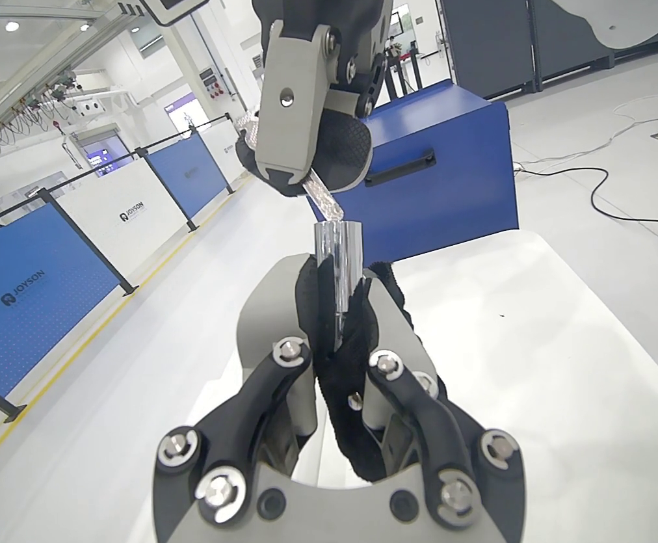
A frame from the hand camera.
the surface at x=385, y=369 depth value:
9 centimetres
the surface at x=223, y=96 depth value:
548 centimetres
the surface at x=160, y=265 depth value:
372 centimetres
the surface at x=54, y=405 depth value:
200 centimetres
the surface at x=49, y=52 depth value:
443 centimetres
